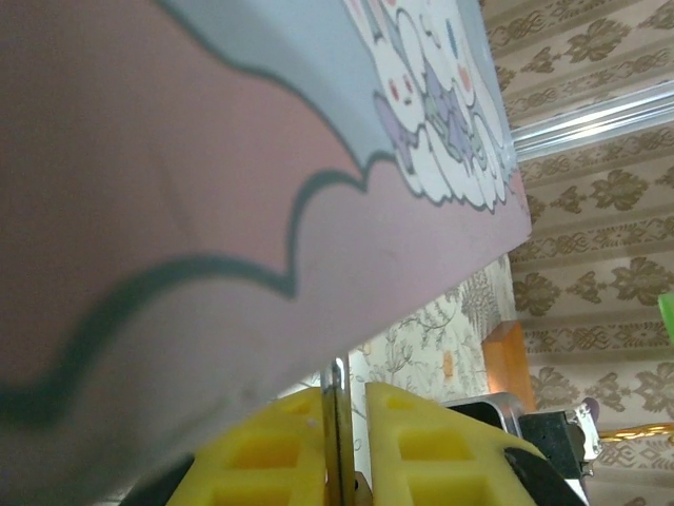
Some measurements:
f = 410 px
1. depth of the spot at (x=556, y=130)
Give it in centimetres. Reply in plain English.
The spot at (x=556, y=130) has a depth from the camera of 66.1 centimetres.
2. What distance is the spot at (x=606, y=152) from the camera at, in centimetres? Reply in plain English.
From the lens, the spot at (x=606, y=152) is about 63.3 centimetres away.
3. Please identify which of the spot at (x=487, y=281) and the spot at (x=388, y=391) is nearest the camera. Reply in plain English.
Between the spot at (x=487, y=281) and the spot at (x=388, y=391), the one more in the foreground is the spot at (x=388, y=391).
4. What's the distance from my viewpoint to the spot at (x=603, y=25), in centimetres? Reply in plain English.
The spot at (x=603, y=25) lies at roughly 50.4 centimetres from the camera.
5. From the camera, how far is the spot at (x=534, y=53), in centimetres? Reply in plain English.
The range from the camera to the spot at (x=534, y=53) is 54.5 centimetres.
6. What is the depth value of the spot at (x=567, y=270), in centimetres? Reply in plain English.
The spot at (x=567, y=270) has a depth from the camera of 60.5 centimetres.
